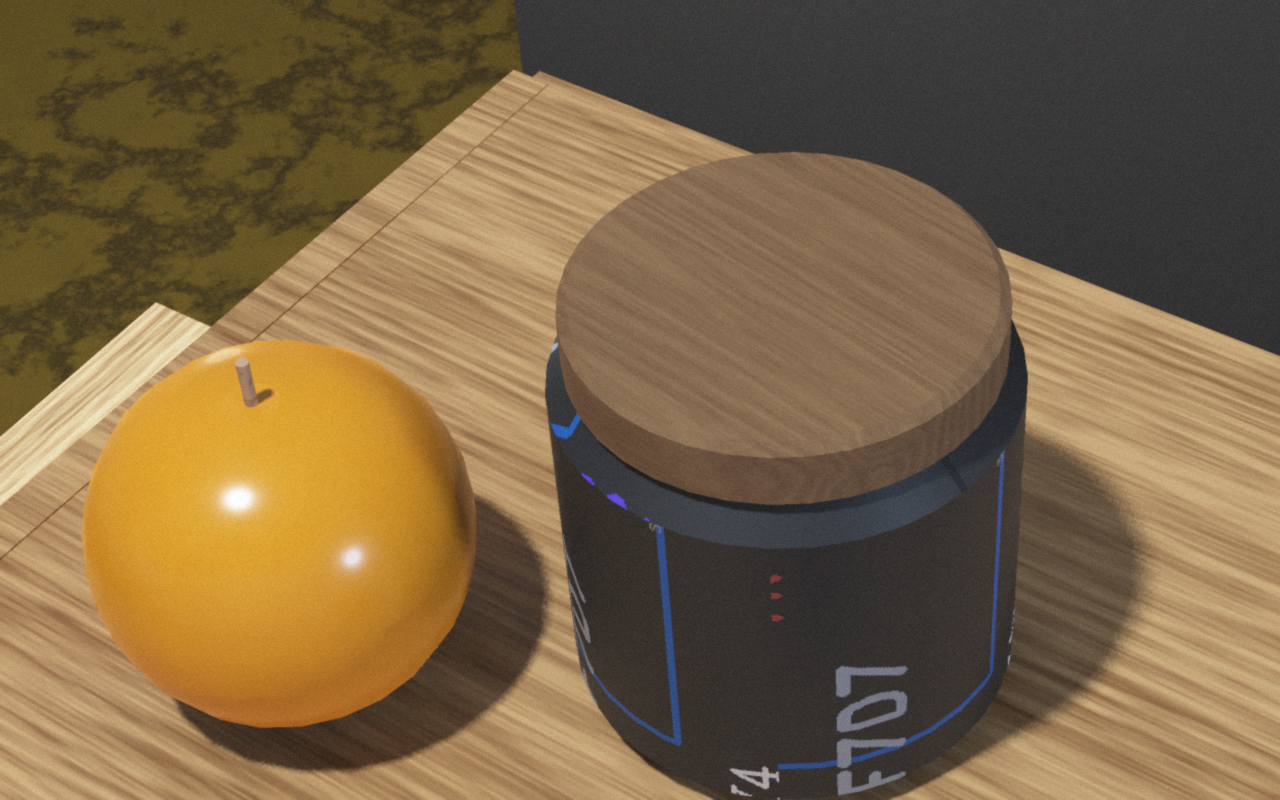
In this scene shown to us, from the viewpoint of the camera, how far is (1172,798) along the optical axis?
46.8 centimetres

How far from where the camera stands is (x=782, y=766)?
0.459 metres

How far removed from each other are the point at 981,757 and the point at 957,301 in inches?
3.85

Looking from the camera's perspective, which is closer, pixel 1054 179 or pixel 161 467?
pixel 161 467

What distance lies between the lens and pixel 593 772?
18.92 inches

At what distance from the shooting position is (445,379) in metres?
0.563

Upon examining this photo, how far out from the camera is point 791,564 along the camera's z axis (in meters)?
0.421

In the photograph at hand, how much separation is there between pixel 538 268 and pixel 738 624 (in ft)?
0.573

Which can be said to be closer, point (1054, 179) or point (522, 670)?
point (522, 670)

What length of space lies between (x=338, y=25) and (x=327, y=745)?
226.4 cm

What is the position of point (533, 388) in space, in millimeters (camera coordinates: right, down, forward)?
(-24, -3, 559)

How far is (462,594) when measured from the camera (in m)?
0.479

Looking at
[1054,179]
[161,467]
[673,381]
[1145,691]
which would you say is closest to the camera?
[673,381]

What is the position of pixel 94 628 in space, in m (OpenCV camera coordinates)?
(-0.112, 0.047, 0.515)

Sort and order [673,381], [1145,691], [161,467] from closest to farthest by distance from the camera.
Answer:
[673,381] < [161,467] < [1145,691]

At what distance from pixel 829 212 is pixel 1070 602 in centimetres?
10.6

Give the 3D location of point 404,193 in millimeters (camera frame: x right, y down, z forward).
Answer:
(-57, -50, 611)

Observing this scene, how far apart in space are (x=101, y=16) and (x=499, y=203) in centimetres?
222.5

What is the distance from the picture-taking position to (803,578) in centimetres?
42.3

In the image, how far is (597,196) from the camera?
0.606 meters

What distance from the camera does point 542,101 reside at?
63.5 centimetres

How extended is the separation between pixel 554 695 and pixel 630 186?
0.520 ft
